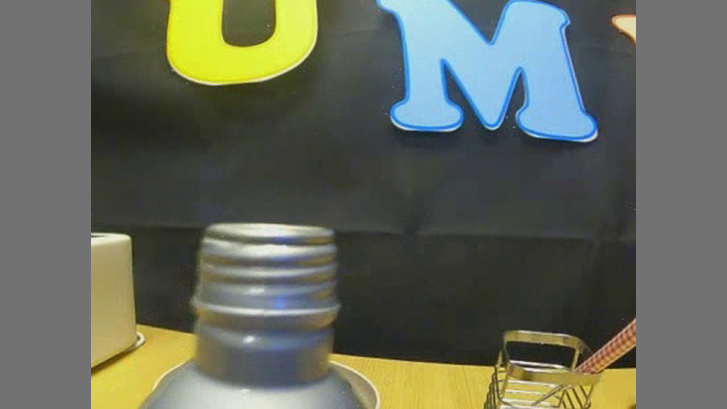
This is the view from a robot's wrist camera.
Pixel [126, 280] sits four hundred forty-eight millimetres from the camera.
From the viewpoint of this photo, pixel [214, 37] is six hundred sixty-three millimetres away.
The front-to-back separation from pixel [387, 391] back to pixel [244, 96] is two hundred forty-six millimetres.
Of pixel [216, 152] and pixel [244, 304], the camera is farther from pixel [216, 152].
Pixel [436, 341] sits five hundred eighty-eight millimetres from the camera.
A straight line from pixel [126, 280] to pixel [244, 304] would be four hundred fifty-two millimetres long.
